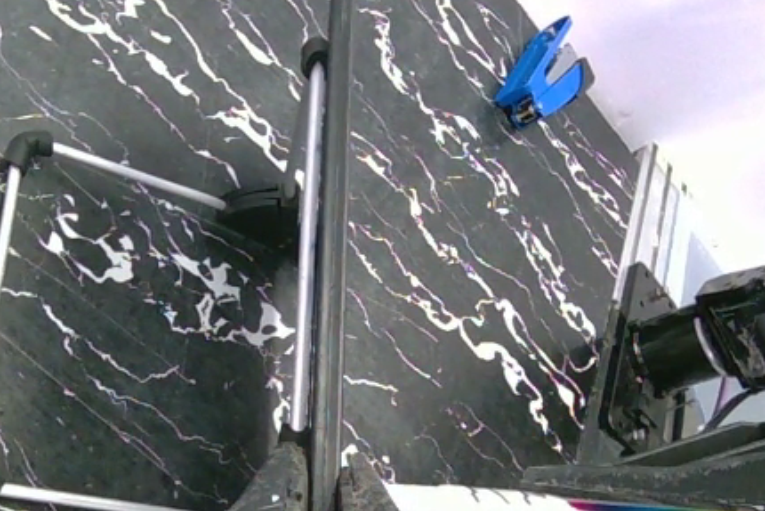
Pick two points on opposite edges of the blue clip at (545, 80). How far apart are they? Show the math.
Actual size ~ 6.0 cm
Endpoints: (525, 50), (563, 106)
Apparent size = sqrt((563 - 525)**2 + (106 - 50)**2) = 68 px
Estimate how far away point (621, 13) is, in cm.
71.3
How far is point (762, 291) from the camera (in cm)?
52.8
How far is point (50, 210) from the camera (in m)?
0.33
